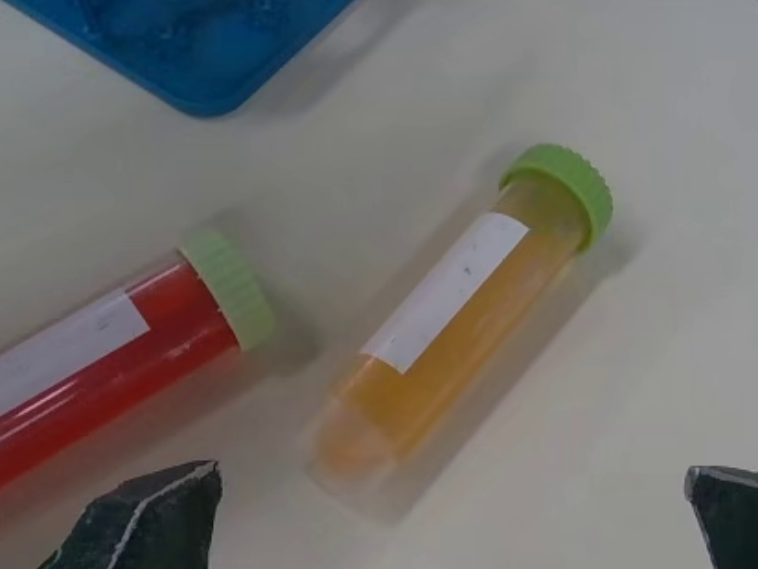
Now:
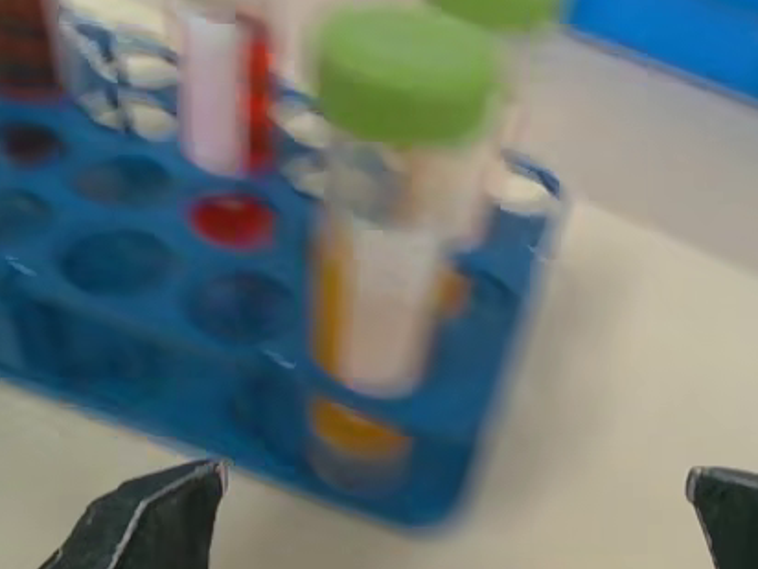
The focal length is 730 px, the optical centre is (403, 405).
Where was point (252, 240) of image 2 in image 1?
out of view
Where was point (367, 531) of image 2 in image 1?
[155, 101]
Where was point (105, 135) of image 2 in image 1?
out of view
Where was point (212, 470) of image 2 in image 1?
on the gripper
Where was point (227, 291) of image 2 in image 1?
out of view
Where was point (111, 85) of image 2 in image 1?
out of view
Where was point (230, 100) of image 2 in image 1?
out of view
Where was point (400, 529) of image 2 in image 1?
[182, 105]
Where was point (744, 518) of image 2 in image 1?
on the gripper
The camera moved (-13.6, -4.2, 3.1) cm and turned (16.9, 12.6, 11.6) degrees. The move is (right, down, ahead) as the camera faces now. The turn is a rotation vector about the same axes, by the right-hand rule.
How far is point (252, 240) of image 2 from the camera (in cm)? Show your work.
Match in image 1: out of view, so can't triangulate
Estimated depth ≈ 20.5 cm
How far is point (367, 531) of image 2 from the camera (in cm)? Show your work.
Match in image 1: (155, 101)
Lens distortion: small
With the camera's turn undone = (155, 101) rotated by (-16.9, -12.6, -11.6) degrees = (-56, 385)
Parallax in x = -56 − 367 = -423 px
Pixels from centre = -56 − 403 = -459 px
Depth = (focal length × move right − pixels from centre × move ahead) / parallax = (730 × (-13.6) − (-459) × 3.1) / (-423) = (-9928 − (-1422.9)) / (-423) = -8505.1 / (-423) = 20.1 cm
